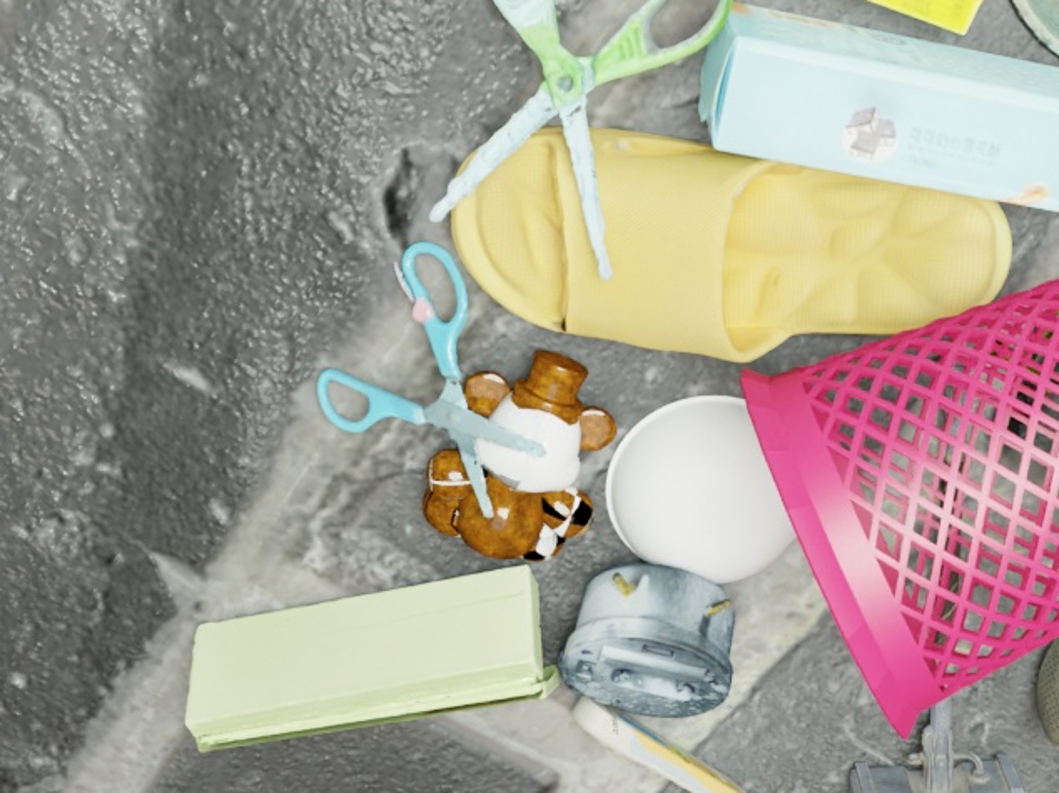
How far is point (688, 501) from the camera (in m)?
0.772
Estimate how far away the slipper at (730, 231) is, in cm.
70.8
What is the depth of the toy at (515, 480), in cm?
76.3
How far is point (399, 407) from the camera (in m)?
0.731
